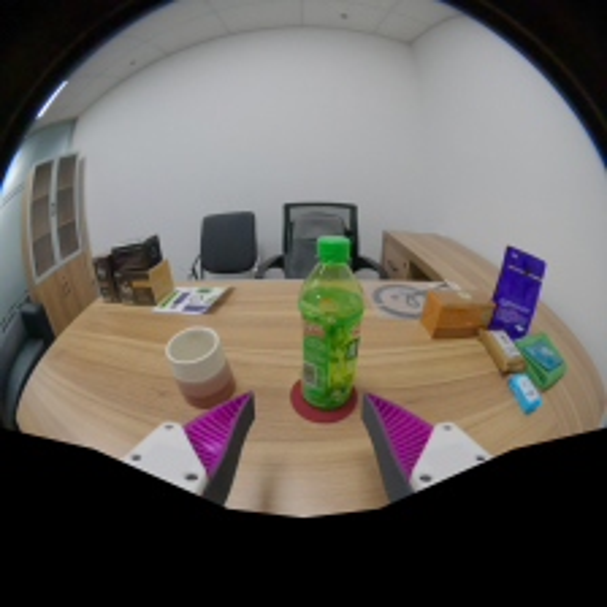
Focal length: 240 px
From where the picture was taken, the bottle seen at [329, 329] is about 21.3 cm away.
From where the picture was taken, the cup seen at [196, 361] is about 24.1 cm away.
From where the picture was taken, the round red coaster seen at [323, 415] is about 26.7 cm away.
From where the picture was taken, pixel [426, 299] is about 41.9 cm away.
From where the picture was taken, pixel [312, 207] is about 122.6 cm away.
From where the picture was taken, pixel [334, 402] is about 26.1 cm away.
